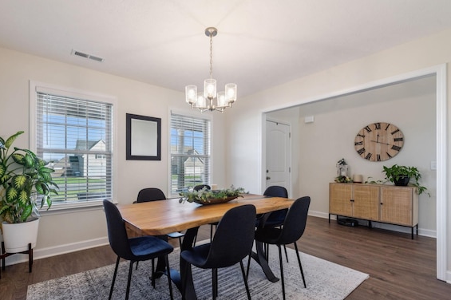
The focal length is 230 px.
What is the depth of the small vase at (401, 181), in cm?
397.8
